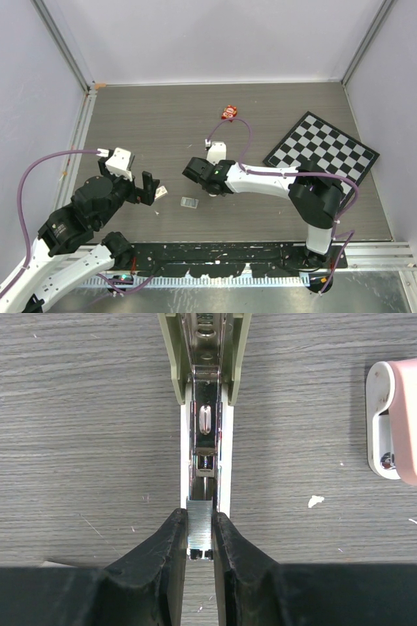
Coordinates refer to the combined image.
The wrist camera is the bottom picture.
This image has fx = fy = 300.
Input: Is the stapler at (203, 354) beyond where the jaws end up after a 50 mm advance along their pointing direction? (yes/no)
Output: no
